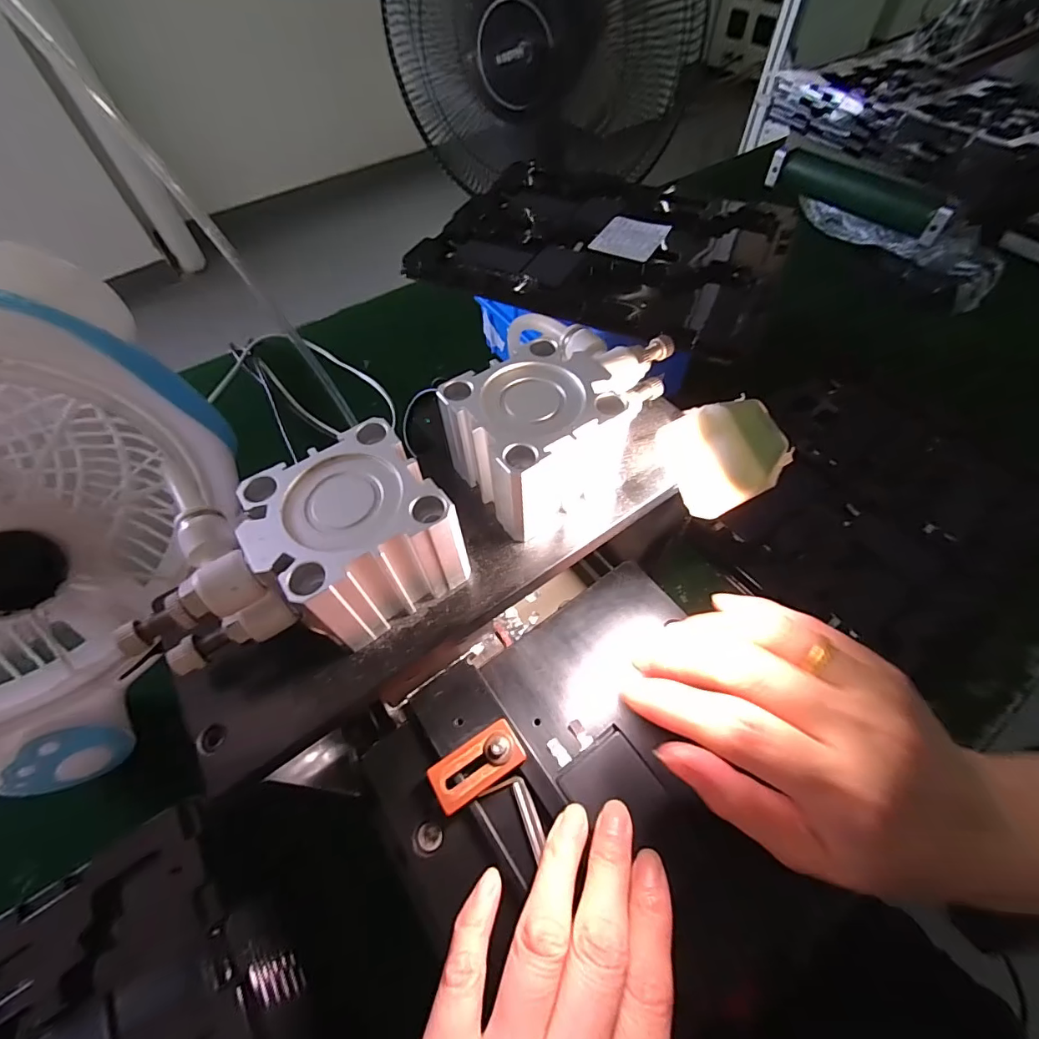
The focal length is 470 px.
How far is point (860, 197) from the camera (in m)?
0.552
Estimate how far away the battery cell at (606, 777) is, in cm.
20.3
